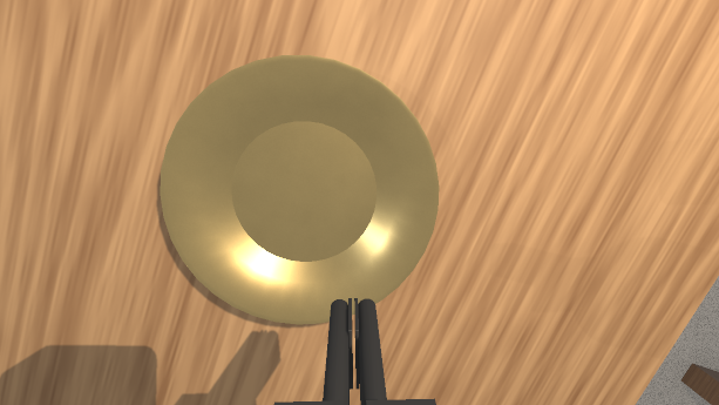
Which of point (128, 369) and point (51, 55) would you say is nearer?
point (51, 55)

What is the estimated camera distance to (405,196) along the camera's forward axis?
0.236 metres

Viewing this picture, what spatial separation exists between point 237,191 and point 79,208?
10.2 cm

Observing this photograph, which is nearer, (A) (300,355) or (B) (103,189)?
(B) (103,189)

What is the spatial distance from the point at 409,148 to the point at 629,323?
0.223 metres

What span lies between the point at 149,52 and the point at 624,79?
11.49 inches

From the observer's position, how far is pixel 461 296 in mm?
272

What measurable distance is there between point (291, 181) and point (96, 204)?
125mm

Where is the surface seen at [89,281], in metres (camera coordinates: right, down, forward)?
(-0.181, 0.053, 0.249)

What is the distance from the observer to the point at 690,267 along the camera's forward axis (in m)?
0.279

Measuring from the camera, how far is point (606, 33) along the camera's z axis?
233 mm

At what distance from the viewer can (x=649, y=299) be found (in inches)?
11.16

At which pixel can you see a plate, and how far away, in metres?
(299, 188), 0.239 metres

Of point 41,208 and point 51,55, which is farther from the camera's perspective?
point 41,208

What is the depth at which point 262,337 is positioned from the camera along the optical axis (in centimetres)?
26.9

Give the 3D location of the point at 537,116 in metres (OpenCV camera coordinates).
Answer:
(0.114, -0.055, 0.243)

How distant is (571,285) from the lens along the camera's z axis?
0.905 feet

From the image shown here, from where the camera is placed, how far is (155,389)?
273mm
